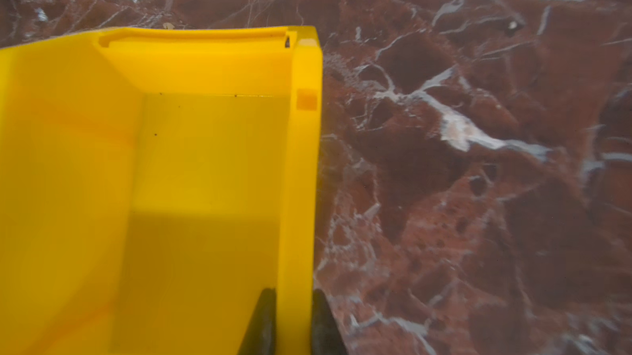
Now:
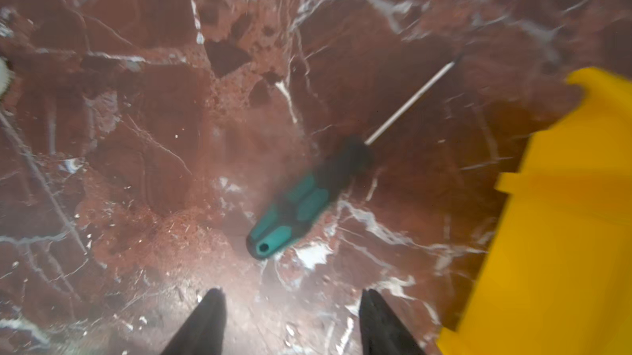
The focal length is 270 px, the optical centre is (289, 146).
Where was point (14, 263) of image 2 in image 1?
out of view
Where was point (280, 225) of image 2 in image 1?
out of view
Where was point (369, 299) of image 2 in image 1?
on the gripper
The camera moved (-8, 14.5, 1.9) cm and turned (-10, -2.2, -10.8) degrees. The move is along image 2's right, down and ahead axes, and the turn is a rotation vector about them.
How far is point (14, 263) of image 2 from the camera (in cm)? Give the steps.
Same point in image 1: out of view, so can't triangulate
Depth by eye: about 19.0 cm
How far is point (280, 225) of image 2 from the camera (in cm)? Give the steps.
Same point in image 1: out of view, so can't triangulate
Depth by eye: about 14.3 cm
